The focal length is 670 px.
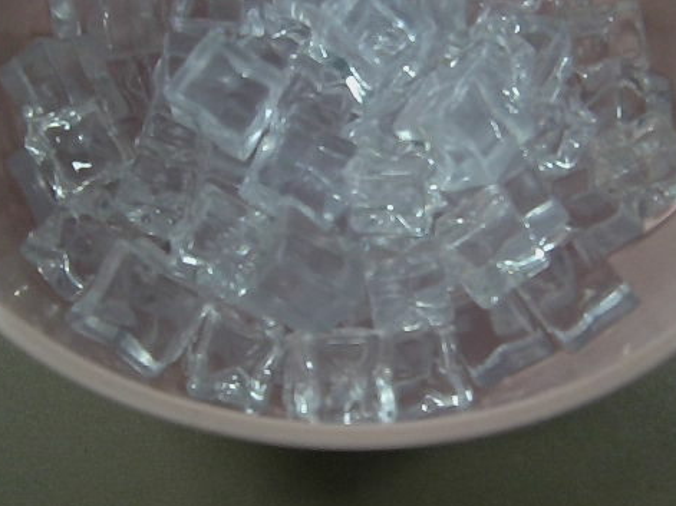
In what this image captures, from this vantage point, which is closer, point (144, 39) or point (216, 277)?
point (216, 277)

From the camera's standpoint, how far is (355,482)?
0.636 feet

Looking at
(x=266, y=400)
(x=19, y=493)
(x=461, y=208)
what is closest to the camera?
(x=266, y=400)

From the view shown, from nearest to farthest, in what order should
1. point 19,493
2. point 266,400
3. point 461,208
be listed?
point 266,400 → point 461,208 → point 19,493

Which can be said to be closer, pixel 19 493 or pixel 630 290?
pixel 630 290

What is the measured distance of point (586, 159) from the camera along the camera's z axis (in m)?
0.180

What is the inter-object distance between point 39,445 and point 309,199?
0.355 feet

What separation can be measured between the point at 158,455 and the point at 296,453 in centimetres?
4.0

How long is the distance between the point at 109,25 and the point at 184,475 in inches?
5.19

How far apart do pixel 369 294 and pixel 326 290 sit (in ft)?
0.034

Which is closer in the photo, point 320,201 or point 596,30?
point 320,201

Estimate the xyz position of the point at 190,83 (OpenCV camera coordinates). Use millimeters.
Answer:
(-41, -47, 183)

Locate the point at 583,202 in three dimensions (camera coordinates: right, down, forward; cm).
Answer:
(6.4, -1.3, 17.5)

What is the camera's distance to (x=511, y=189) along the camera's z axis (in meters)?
0.172

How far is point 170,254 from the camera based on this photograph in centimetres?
16.2

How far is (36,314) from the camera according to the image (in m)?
0.120

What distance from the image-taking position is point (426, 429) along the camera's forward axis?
0.106 meters

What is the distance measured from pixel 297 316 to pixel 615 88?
110mm

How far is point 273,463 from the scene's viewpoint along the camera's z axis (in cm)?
19.5

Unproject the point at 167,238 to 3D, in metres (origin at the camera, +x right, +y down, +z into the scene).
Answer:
(-0.043, -0.004, 0.167)

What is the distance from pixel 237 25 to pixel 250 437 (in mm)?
135

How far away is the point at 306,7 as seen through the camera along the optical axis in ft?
0.637

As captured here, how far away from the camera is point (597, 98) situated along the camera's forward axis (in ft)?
0.615
